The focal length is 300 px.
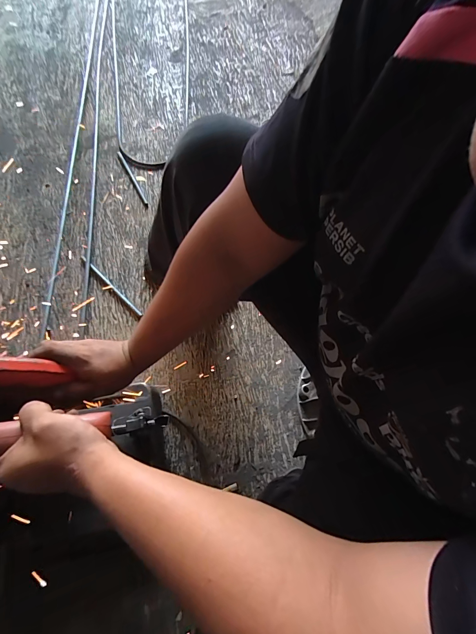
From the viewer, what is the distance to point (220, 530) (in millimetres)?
216

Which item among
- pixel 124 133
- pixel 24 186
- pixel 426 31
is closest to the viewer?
pixel 426 31

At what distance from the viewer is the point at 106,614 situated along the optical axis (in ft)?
1.731

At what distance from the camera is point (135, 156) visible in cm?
99.1

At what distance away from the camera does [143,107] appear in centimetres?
110.1

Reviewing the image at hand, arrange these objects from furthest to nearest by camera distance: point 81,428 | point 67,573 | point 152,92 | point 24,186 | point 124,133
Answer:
point 152,92 → point 124,133 → point 24,186 → point 67,573 → point 81,428

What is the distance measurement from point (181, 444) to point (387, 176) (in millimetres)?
630

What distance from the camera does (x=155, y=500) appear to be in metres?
0.241

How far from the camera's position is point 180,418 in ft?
2.198

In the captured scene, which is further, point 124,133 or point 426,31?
point 124,133

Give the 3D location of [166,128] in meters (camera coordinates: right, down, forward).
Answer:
(-0.249, -0.653, 1.051)

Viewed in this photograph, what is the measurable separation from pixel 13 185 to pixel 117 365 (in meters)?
0.868

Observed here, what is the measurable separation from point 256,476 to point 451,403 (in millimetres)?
570

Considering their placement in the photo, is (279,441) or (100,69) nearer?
(279,441)

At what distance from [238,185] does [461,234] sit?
19.7 centimetres

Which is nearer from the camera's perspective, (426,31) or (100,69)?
(426,31)

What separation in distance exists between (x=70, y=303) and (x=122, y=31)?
128.3 centimetres

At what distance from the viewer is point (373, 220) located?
176 millimetres

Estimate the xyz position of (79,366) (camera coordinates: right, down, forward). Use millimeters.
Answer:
(-204, 64, 389)

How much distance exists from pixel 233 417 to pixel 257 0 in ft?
6.374

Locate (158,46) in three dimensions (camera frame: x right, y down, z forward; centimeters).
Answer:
(-33.0, -112.6, 126.1)

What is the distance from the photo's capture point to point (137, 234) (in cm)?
86.8

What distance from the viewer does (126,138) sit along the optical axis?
1007 millimetres
